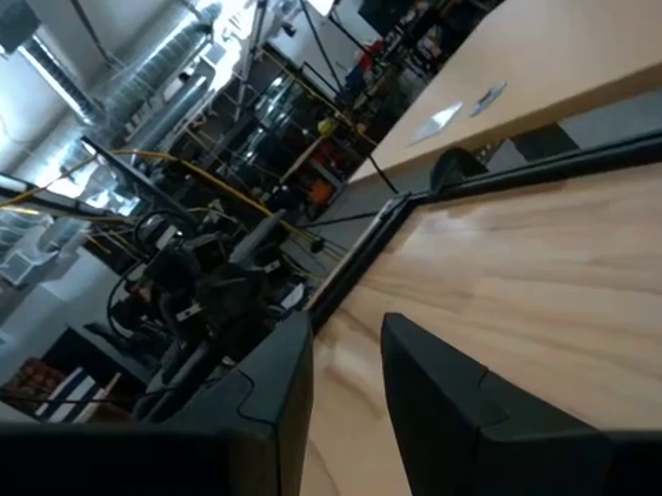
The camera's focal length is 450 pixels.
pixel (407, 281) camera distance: 617 millimetres
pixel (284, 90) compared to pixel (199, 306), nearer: pixel (199, 306)
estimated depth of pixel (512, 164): 610 millimetres
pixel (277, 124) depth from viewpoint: 5316 millimetres
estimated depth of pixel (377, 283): 705 millimetres
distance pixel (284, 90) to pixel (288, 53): 455 millimetres
